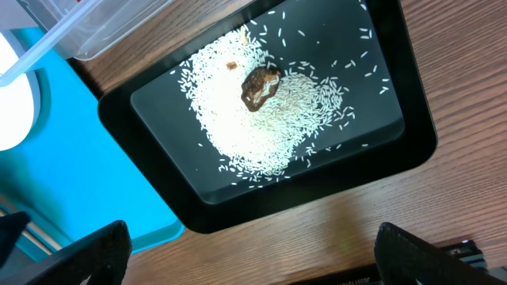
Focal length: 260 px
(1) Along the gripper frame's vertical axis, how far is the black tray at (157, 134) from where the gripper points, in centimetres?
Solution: Down 4.3 centimetres.
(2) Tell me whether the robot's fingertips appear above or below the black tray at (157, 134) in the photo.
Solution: Below.
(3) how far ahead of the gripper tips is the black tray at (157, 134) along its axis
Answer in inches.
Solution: 7.7 inches.
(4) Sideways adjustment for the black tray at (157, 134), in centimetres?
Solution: Left 10.8 centimetres.
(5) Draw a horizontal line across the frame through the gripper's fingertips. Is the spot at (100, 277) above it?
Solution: No.
